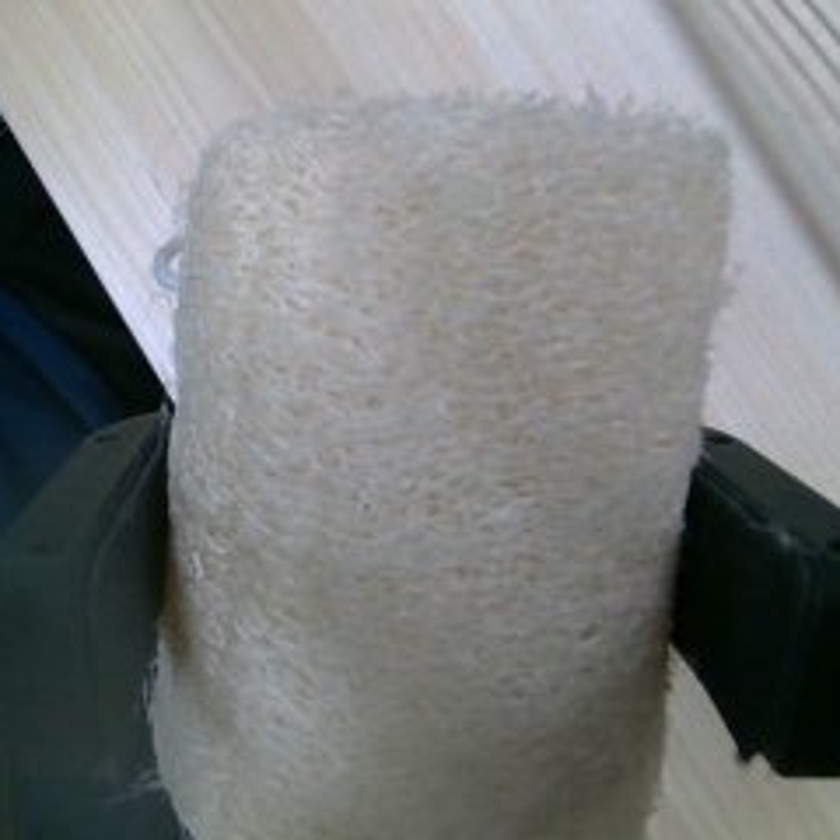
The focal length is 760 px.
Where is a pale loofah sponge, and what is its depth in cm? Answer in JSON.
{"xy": [453, 257], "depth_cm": 6.4}
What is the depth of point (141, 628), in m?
0.08
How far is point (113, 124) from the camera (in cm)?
25.2
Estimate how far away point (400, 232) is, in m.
0.06
